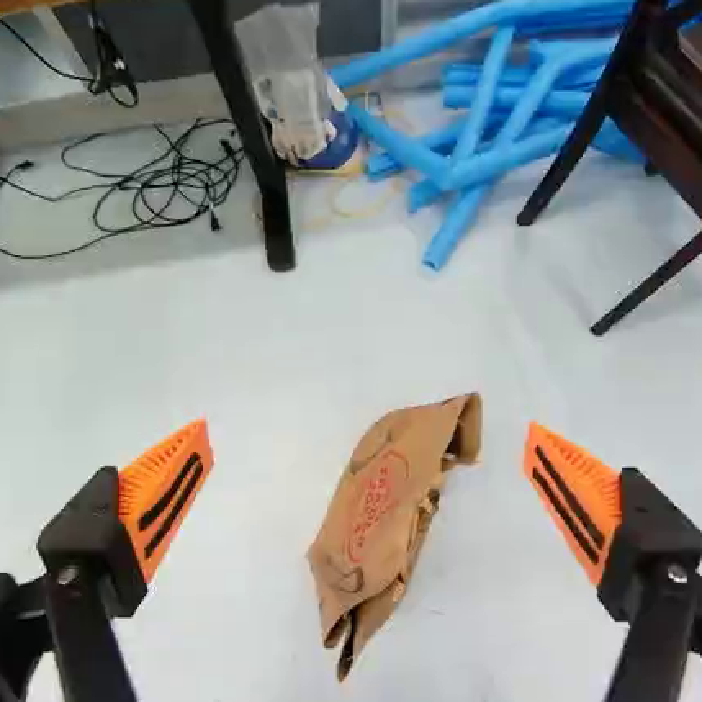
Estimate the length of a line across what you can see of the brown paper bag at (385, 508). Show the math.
Real span: about 33.7 cm
Edges: (323, 627), (441, 403)
Span in pixels = sqrt((441 - 323)^2 + (627 - 403)^2) = 253 px
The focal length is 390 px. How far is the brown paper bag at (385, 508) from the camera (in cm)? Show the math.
Distance from the camera = focal length * real span / span in pixels = 390 * 33.7 / 253 = 51.9 cm
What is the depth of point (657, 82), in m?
0.629
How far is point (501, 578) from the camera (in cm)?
75.7
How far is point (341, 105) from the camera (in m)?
1.053
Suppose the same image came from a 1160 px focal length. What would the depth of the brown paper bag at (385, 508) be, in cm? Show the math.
Distance from the camera = focal length * real span / span in pixels = 1160 * 33.7 / 253 = 154.5 cm
